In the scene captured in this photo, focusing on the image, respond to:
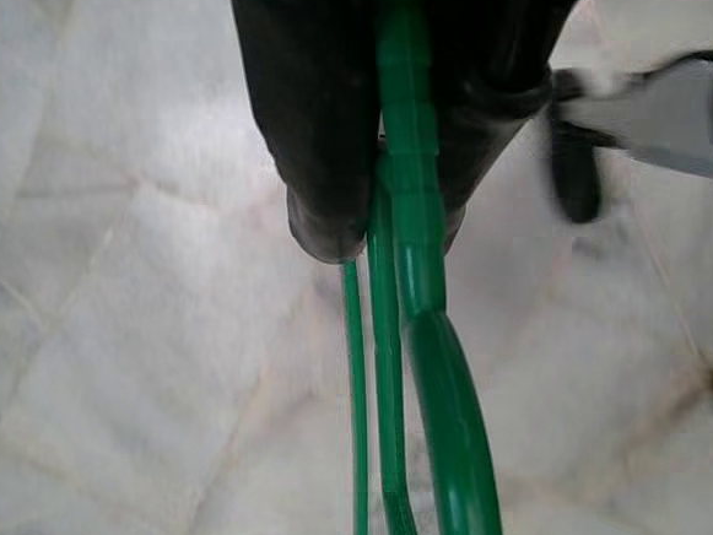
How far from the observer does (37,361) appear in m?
0.601

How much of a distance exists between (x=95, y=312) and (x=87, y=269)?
5.4 centimetres

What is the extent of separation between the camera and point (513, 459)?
617 mm

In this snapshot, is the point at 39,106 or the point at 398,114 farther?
the point at 39,106

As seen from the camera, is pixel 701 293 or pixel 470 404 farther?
pixel 701 293

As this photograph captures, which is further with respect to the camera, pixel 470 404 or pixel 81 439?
pixel 81 439

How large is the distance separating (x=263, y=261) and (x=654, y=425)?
0.542 metres

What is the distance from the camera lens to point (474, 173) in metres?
0.073

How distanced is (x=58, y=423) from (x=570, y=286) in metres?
0.665

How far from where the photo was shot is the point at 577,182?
58.4 cm

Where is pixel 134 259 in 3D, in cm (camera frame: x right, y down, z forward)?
(-27.3, -0.9, 59.8)

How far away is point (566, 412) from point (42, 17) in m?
0.813

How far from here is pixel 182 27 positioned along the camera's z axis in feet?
1.924

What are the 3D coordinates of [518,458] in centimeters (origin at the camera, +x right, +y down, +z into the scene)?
(20.6, 24.3, 61.7)

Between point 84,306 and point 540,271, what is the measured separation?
57.0cm

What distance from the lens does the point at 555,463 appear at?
2.033 feet

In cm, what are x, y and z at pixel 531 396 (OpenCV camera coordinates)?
(22.3, 16.5, 61.6)

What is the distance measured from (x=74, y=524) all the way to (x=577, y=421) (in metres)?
0.651

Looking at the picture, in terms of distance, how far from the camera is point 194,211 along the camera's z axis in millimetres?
596

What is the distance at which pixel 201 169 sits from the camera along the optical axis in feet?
1.947

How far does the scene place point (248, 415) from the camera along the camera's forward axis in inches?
23.93
